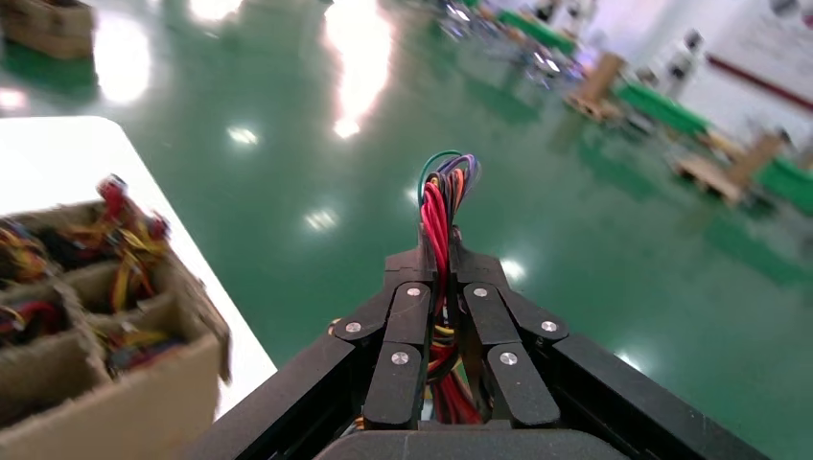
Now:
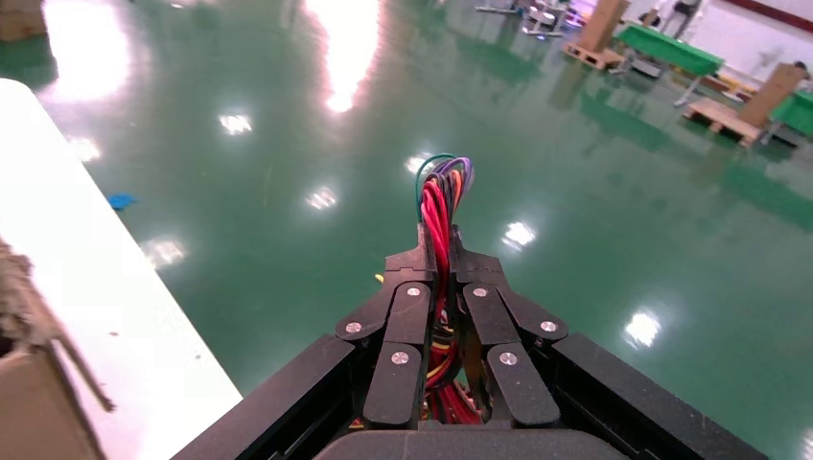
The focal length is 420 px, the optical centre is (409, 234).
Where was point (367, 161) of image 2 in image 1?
[375, 190]
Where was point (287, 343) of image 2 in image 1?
[292, 352]
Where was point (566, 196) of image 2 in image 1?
[555, 238]
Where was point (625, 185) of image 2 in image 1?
[611, 231]
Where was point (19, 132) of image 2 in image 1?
[111, 157]
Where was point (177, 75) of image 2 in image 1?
[207, 96]
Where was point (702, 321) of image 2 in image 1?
[672, 365]
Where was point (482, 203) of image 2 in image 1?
[477, 238]
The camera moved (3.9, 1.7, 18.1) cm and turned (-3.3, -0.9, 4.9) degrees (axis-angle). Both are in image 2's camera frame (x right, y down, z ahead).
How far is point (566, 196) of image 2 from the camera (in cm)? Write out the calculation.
In image 1: (555, 238)
Lens distortion: small
Corrected for the turn = (555, 238) rotated by (3.3, 0.9, -4.9) degrees = (561, 201)
Parallax in x = 561 − 566 = -5 px, too small to triangulate
Depth ≈ 277.3 cm
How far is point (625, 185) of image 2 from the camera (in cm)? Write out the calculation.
In image 1: (611, 231)
Lens distortion: small
Corrected for the turn = (611, 231) rotated by (3.3, 0.9, -4.9) degrees = (618, 189)
Parallax in x = 618 − 625 = -7 px, too small to triangulate
Depth ≈ 318.1 cm
